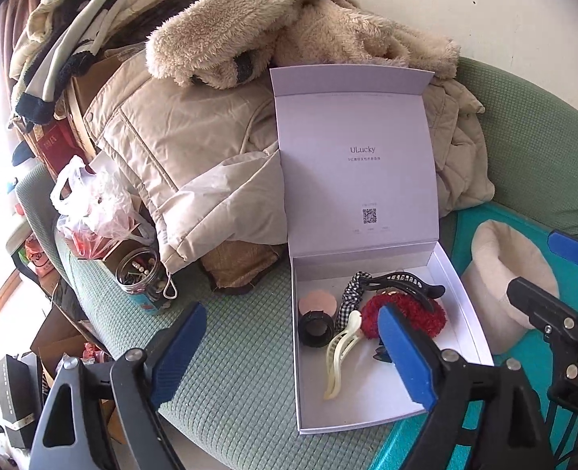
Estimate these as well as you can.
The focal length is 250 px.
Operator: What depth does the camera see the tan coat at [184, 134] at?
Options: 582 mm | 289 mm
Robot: 289 mm
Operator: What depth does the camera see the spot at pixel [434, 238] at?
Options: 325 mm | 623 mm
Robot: 325 mm
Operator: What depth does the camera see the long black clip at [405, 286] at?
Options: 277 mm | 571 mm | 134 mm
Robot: 277 mm
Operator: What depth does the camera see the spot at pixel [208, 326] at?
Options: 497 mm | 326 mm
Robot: 326 mm
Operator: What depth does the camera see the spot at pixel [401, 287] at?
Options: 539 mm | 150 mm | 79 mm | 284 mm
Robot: 284 mm
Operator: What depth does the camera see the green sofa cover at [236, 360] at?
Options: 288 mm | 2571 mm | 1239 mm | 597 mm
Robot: 288 mm
